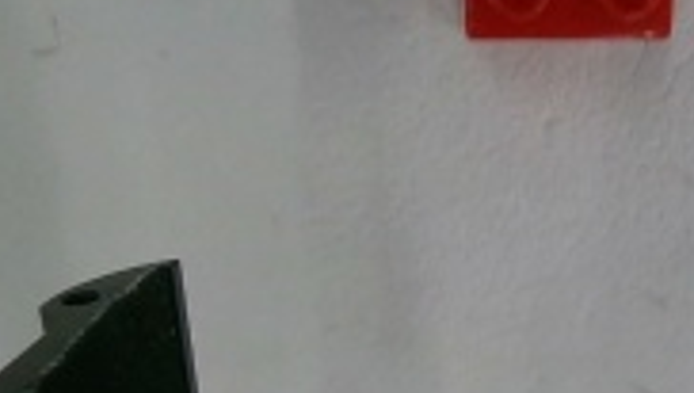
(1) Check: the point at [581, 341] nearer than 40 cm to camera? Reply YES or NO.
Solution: YES.
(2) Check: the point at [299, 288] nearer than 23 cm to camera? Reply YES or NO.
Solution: YES.
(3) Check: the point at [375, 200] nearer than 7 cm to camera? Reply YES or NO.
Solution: NO.
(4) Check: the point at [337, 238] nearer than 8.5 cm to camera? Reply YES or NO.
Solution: NO.
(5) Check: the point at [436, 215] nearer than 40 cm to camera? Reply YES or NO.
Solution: YES.
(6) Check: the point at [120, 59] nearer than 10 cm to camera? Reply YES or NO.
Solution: NO.
